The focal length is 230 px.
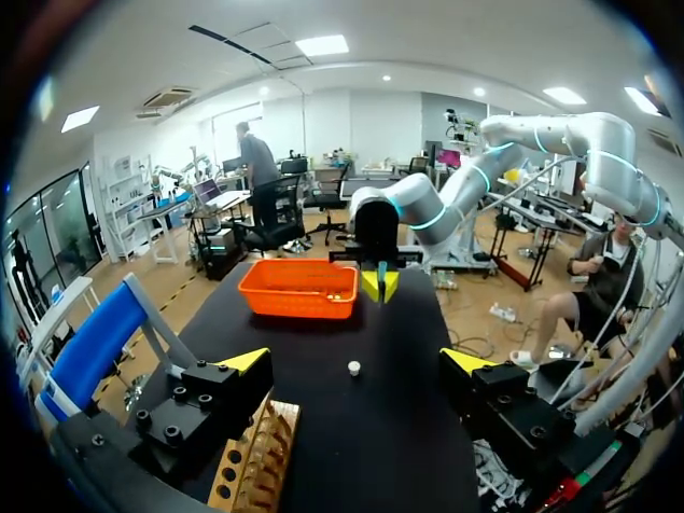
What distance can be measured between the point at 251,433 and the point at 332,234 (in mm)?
2770

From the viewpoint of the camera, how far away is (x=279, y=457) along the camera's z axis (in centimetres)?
23.8

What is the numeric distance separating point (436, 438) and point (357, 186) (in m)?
2.00

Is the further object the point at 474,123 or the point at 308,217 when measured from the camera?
the point at 308,217

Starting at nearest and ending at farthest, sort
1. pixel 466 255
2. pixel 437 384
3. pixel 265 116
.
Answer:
pixel 437 384 → pixel 466 255 → pixel 265 116

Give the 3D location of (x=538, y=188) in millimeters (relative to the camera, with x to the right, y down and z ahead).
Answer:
(3778, -1420, 3092)

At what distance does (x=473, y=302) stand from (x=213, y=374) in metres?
1.98

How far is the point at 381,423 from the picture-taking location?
1.009 ft

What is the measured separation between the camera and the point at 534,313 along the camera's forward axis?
1.43 meters

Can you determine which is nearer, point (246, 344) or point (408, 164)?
point (246, 344)

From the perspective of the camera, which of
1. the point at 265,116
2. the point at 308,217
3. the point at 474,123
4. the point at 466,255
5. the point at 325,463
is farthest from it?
the point at 265,116

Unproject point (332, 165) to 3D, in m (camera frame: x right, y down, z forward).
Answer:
(-0.190, -1.670, 3.966)

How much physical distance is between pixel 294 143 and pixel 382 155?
2.00 m

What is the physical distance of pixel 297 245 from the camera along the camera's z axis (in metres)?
2.72

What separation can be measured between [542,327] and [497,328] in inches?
18.31

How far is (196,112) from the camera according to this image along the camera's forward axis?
3.61 m

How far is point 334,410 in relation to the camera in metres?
0.34

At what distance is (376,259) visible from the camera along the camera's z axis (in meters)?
0.35

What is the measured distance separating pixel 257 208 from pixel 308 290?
1.22 meters

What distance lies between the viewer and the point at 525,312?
1.46 m

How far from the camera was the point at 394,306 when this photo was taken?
580 mm

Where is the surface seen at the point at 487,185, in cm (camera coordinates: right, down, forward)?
(36.3, -18.5, 47.5)

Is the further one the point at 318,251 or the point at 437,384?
the point at 318,251
